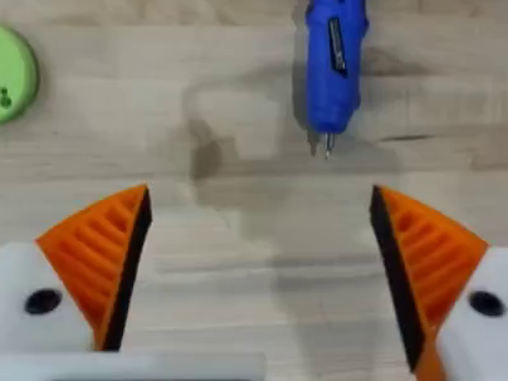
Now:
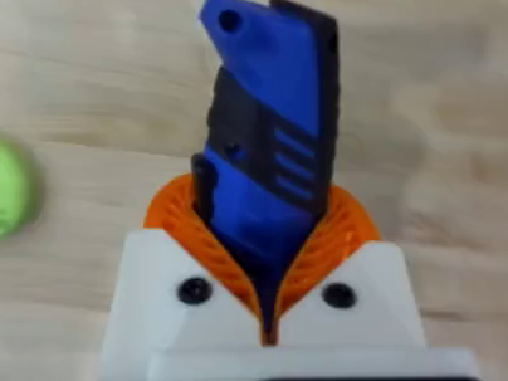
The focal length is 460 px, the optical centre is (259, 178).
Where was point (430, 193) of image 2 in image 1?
[383, 29]
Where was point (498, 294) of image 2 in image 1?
[453, 111]
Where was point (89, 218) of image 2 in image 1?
[92, 90]
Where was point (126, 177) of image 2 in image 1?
[119, 50]
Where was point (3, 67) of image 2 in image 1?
out of view
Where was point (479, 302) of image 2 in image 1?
[439, 119]
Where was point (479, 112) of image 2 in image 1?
out of view
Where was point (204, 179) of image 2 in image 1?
moved
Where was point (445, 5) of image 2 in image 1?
out of view
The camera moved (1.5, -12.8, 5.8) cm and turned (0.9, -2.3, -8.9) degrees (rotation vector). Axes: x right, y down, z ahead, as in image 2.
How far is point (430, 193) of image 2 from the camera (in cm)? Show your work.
Match in image 1: (383, 29)
Lens distortion: small
With the camera's turn undone = (383, 29) rotated by (-0.9, 2.3, 8.9) degrees = (424, 58)
Parallax in y = 58 - 193 = -135 px
Pixels from centre = 58 - 178 = -120 px
Depth = (focal length × move down - pixels from centre × move ahead) / parallax = (460 × (-12.8) - (-120) × 5.8) / (-135) = (-5888 - (-696)) / (-135) = -5192 / (-135) = 38.5 cm
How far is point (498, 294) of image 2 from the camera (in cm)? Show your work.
Match in image 1: (453, 111)
Lens distortion: small
With the camera's turn undone = (453, 111) rotated by (-0.9, 2.3, 8.9) degrees = (482, 150)
Parallax in y = 150 - 294 = -144 px
Pixels from centre = 150 - 178 = -28 px
Depth = (focal length × move down - pixels from centre × move ahead) / parallax = (460 × (-12.8) - (-28) × 5.8) / (-144) = (-5888 - (-162.4)) / (-144) = -5725.6 / (-144) = 39.8 cm
